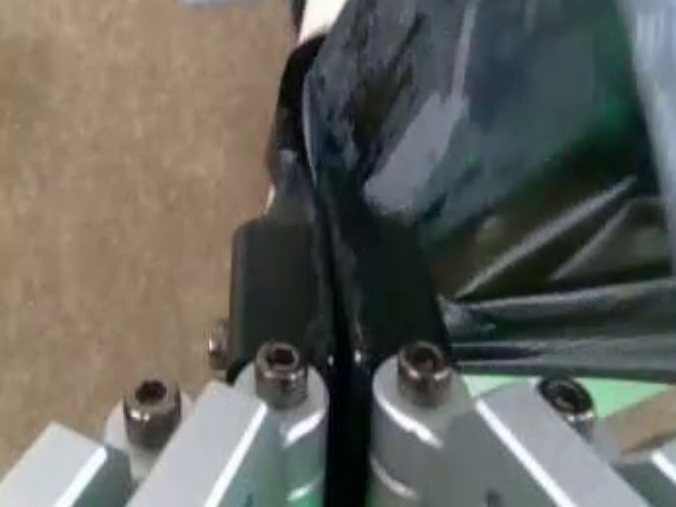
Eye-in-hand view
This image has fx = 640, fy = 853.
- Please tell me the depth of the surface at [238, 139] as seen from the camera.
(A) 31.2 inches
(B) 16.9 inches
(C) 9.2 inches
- B
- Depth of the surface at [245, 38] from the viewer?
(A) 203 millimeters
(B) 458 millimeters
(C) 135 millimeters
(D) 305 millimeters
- B
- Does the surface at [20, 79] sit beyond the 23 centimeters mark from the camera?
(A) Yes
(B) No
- A
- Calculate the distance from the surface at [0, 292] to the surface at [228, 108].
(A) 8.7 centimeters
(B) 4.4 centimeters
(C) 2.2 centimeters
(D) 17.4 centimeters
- D
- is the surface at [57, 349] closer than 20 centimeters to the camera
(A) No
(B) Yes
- A
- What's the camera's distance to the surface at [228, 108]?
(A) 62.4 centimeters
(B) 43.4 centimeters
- B
